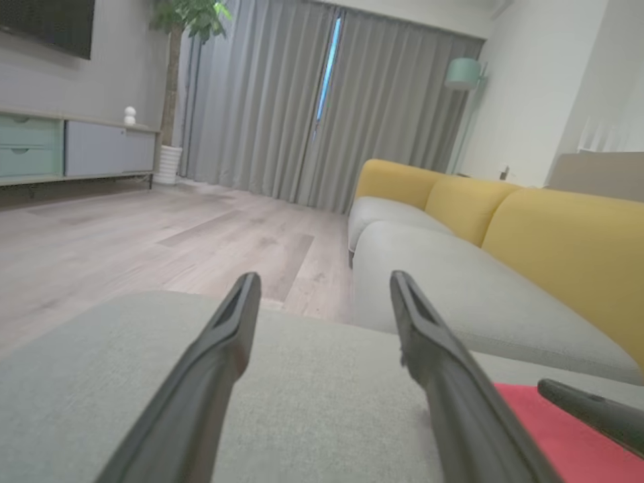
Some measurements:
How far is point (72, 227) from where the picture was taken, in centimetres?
159 cm
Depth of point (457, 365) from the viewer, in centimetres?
7 cm
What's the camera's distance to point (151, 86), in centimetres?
302 cm
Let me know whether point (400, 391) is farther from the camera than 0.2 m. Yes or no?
yes
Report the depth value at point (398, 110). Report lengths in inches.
139 in
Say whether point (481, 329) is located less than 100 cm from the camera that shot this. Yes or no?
yes
